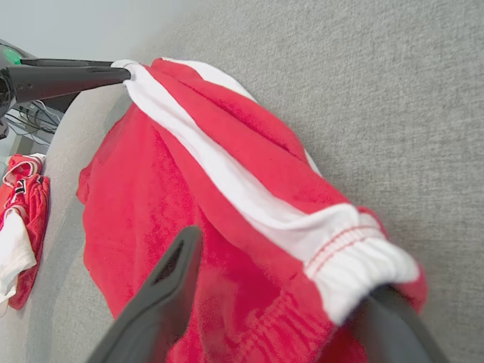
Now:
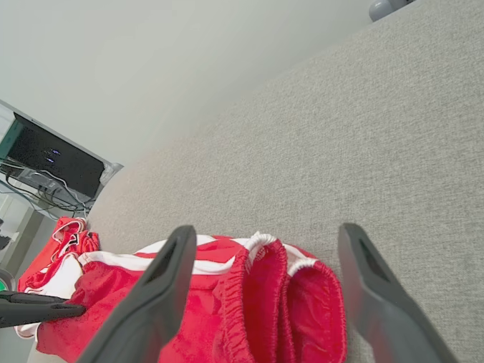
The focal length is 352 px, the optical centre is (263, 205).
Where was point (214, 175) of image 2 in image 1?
hidden
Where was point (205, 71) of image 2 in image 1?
out of view
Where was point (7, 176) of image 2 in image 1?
out of view
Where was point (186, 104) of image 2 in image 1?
[160, 5]
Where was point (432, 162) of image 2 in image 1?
out of view
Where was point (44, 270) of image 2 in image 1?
out of view
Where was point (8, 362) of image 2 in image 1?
hidden
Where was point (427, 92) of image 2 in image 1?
out of view
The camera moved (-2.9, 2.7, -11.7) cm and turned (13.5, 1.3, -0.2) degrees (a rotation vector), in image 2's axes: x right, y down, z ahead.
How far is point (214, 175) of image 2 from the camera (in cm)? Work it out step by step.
In image 1: hidden, so can't triangulate
Depth by eye ≈ 40.9 cm
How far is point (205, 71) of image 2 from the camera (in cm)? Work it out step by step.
In image 1: out of view, so can't triangulate
Depth by eye ≈ 79.0 cm
